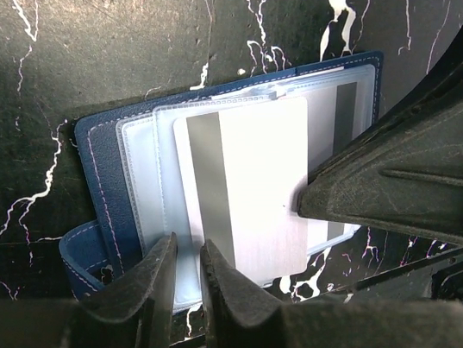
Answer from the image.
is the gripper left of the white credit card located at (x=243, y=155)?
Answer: Yes
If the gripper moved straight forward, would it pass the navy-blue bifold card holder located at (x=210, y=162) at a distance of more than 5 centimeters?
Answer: No
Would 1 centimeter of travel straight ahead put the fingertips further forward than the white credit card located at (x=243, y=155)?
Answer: No
